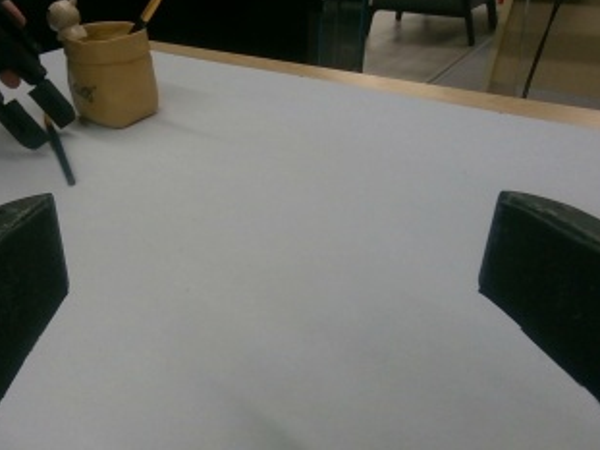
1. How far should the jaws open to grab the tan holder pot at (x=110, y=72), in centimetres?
Approximately 7.6 cm
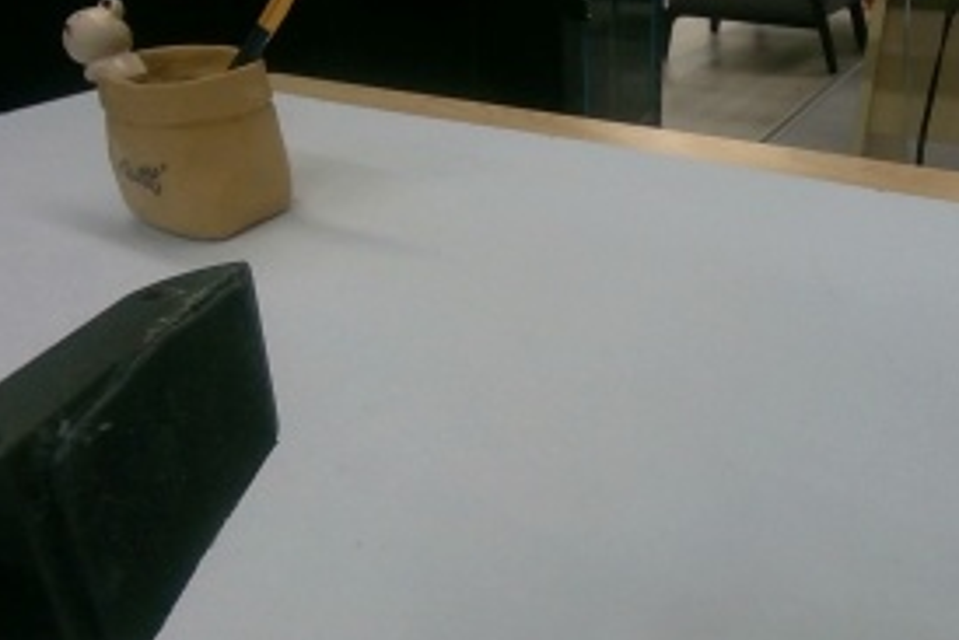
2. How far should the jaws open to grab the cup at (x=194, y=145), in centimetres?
Approximately 7.8 cm
